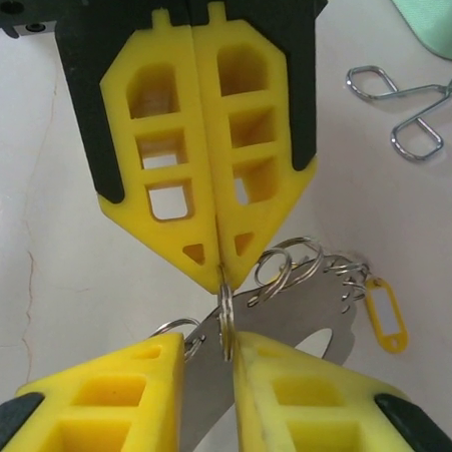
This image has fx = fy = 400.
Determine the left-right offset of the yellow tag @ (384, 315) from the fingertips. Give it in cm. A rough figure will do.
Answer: Right by 12 centimeters
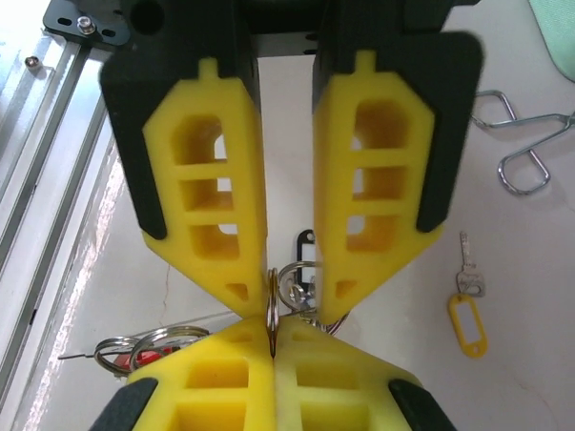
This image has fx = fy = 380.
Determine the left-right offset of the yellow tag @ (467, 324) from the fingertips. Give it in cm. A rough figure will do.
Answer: Right by 15 centimeters
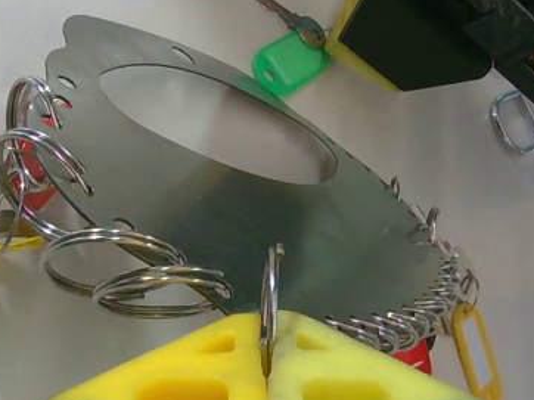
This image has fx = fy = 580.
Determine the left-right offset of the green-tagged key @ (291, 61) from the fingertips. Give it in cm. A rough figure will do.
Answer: Right by 1 centimeter
